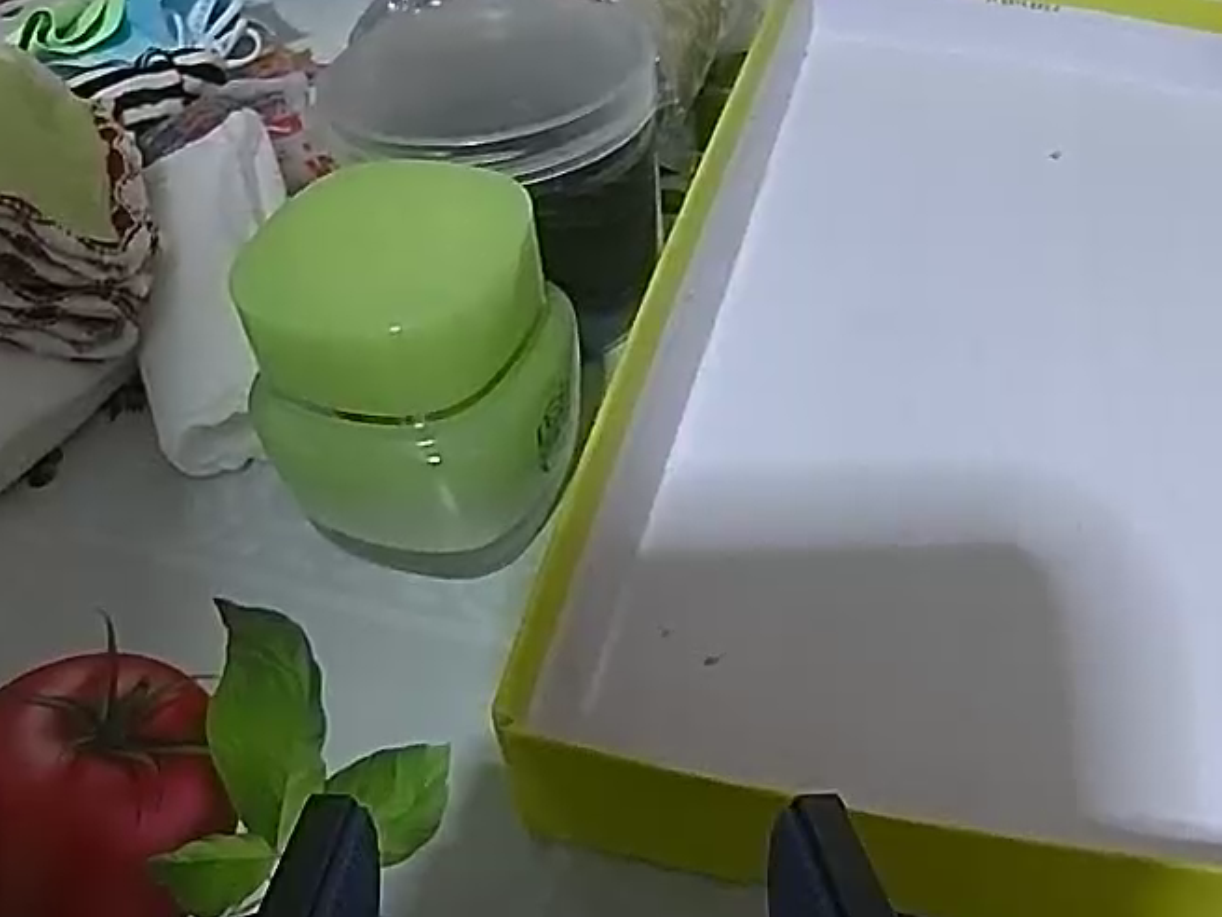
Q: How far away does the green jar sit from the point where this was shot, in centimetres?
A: about 16.8 centimeters
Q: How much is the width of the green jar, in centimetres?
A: about 5.5 centimeters
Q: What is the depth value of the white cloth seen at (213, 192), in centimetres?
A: about 25.5 centimeters
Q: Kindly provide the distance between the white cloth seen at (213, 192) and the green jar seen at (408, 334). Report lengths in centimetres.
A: about 11.8 centimeters
